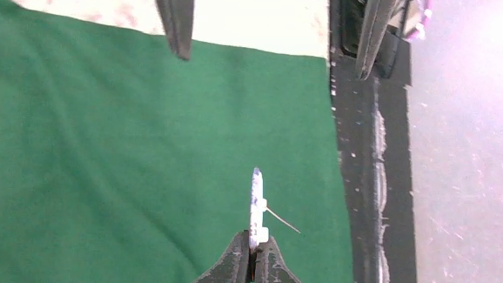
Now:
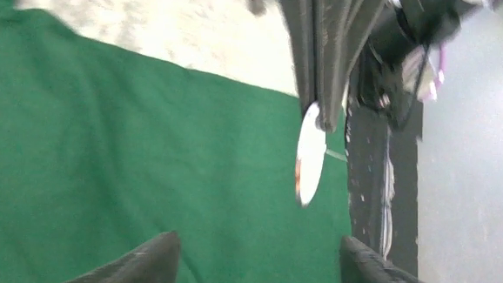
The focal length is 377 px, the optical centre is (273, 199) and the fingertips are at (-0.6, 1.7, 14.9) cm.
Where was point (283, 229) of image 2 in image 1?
[273, 196]
